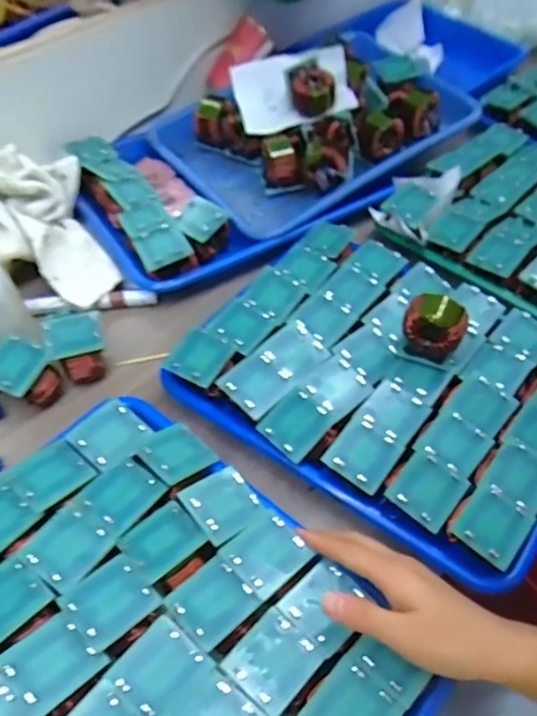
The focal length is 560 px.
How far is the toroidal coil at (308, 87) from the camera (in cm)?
62.0
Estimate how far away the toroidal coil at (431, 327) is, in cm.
45.0
